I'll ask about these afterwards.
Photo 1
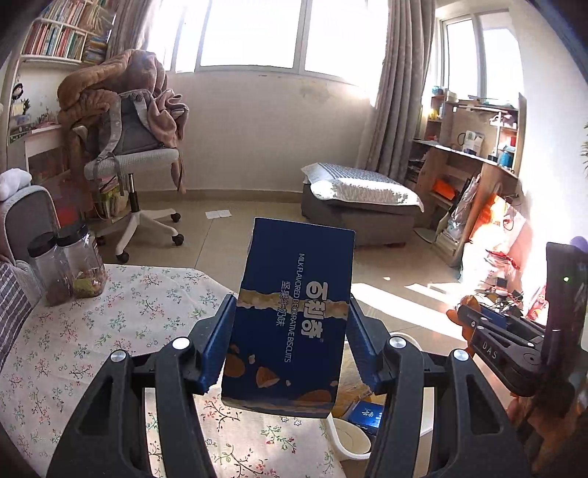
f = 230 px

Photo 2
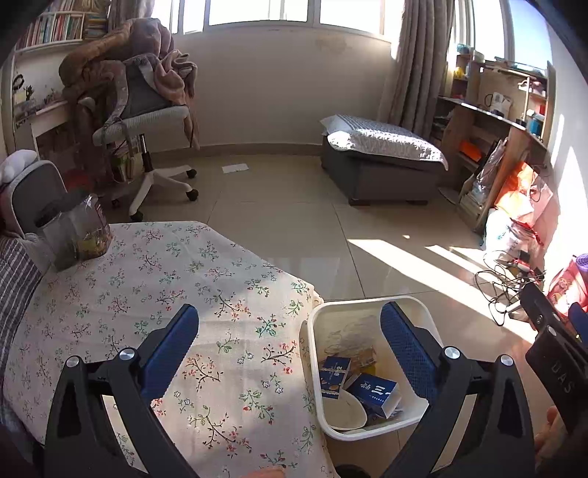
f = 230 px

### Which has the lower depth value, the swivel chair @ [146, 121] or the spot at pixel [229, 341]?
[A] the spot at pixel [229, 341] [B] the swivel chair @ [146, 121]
A

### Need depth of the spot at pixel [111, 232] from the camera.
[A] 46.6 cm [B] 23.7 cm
A

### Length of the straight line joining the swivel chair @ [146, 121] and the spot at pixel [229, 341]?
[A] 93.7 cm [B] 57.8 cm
A

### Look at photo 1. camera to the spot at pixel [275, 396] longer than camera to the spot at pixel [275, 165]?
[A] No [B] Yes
A

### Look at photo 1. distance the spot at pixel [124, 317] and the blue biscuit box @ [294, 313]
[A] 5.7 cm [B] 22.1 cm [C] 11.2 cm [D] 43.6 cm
D

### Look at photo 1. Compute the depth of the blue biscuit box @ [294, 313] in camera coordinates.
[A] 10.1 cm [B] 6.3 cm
A

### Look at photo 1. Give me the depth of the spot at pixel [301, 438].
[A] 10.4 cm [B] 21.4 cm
B

